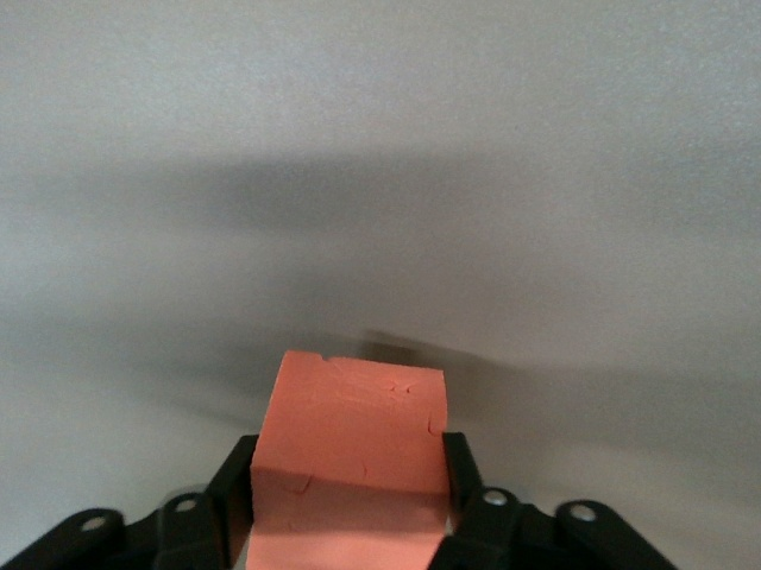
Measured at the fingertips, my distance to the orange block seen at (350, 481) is 2.9cm.
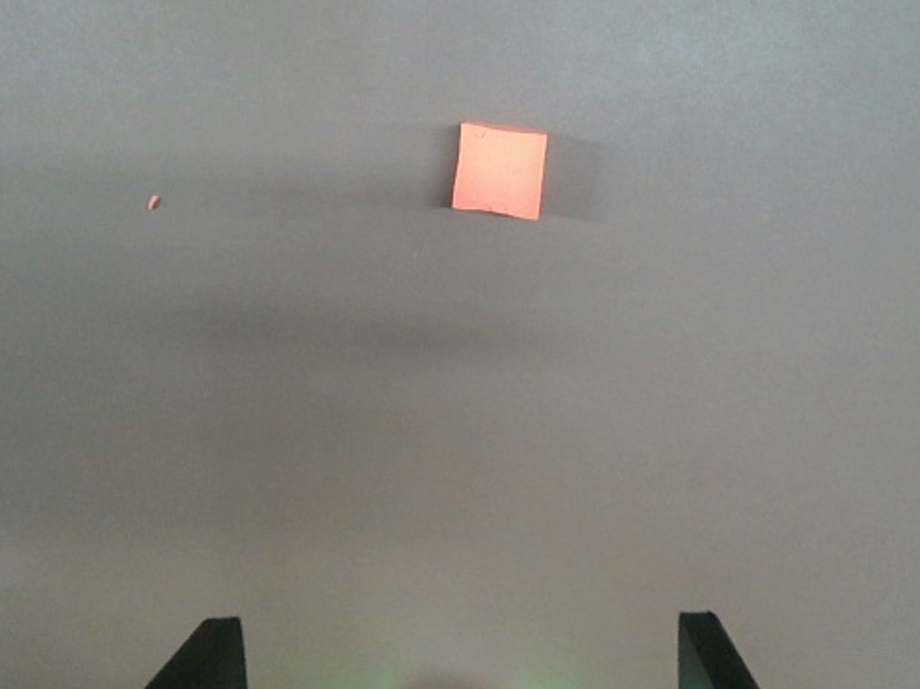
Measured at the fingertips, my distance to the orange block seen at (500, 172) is 41.0cm.
